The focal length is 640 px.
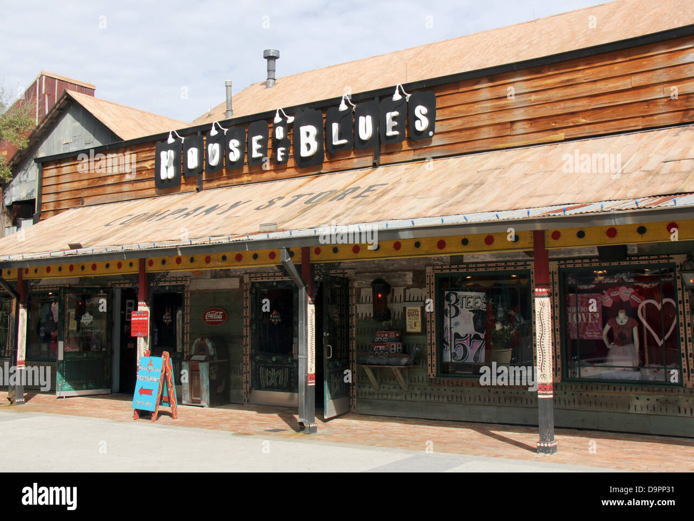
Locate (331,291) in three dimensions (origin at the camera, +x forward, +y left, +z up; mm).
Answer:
(11016, 262, -529)

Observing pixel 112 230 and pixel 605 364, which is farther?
pixel 112 230

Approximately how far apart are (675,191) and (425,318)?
4.86 metres

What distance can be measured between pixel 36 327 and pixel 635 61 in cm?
1394

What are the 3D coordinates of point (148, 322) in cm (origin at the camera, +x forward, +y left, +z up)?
(1121, 347, -108)

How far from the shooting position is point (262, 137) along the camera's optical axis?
40.9 feet

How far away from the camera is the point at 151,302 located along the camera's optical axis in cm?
1342

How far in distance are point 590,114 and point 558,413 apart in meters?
4.32

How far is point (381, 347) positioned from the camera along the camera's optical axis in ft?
35.7

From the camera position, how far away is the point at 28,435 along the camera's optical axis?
30.6 ft

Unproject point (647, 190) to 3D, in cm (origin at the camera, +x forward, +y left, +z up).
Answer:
(683, -321, 75)

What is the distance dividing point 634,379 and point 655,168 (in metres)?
3.12

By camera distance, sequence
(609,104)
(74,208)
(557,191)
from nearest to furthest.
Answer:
(557,191) < (609,104) < (74,208)

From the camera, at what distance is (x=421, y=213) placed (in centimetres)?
805

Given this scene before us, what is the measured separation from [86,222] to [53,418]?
4.53m

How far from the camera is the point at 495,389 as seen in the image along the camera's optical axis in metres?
9.88

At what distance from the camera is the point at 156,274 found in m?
11.5

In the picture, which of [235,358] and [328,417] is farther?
[235,358]

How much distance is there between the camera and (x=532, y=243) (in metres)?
7.81

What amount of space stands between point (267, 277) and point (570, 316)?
5692 millimetres

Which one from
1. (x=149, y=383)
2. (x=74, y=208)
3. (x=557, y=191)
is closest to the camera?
(x=557, y=191)

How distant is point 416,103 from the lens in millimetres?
10669
